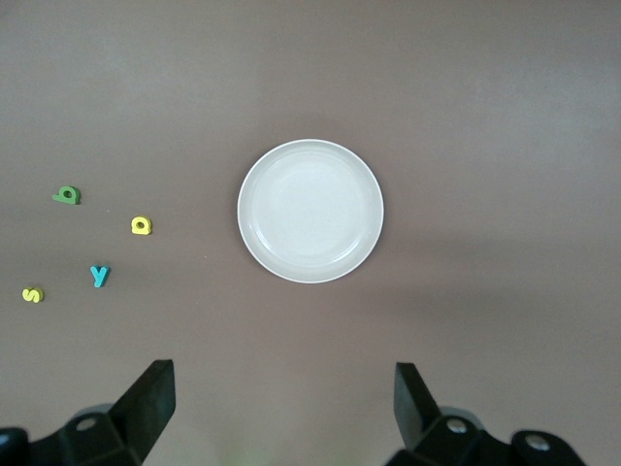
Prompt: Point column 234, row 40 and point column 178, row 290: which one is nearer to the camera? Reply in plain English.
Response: It's point column 234, row 40.

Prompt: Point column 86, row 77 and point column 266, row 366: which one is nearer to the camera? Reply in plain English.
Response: It's point column 86, row 77.

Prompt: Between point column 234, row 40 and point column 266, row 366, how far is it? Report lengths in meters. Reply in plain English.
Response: I get 0.470 m.

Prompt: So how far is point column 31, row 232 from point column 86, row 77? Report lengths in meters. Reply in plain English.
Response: Estimated: 0.237 m.

